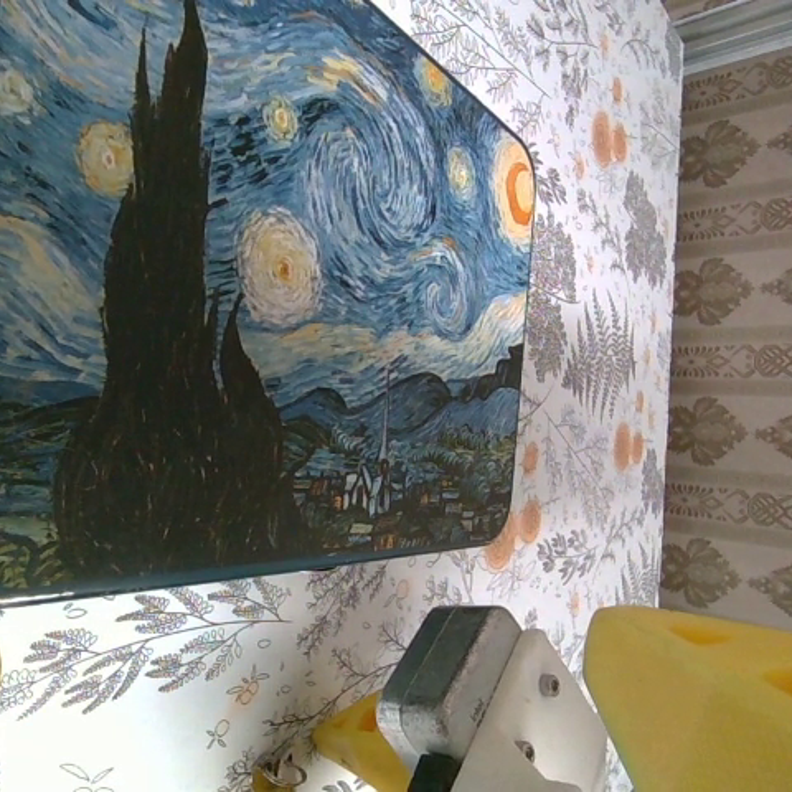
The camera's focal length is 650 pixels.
the flat box at 264,264 lateral offset from jaws: 0.9 cm to the left
the flat box at 264,264 vertical alignment error from the gripper's centerline, hand camera: 4.1 cm up
the flat box at 264,264 camera range: 12.4 cm
